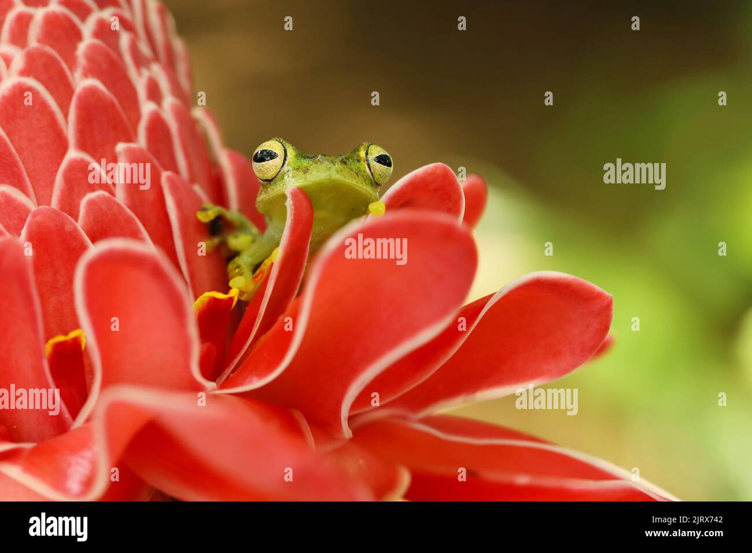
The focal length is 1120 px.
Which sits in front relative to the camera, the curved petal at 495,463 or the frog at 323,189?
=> Between the curved petal at 495,463 and the frog at 323,189, the lens is nearest to the curved petal.
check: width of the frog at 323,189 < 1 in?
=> Yep.
